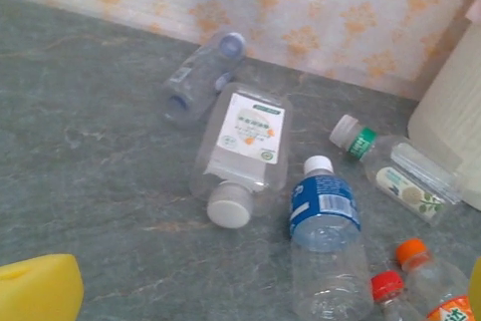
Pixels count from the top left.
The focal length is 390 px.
**Question:** In this picture, the white-capped bottle near (x=240, y=168) is left of the gripper or right?
**Answer:** The lateral correction needed for the white-capped bottle near (x=240, y=168) is to the left.

**Question:** Figure out the distance from the fingertips to the blue-labelled bottle near (x=331, y=273).
**Answer:** The distance separating the blue-labelled bottle near (x=331, y=273) from the fingertips is 8.9 in.

**Question:** How far forward, along the gripper's axis, is the white-capped bottle near (x=240, y=168) from the tips of the jaws?
**Answer:** In the pointing direction, the distance still to close between the jaws and the white-capped bottle near (x=240, y=168) is 9.2 in.

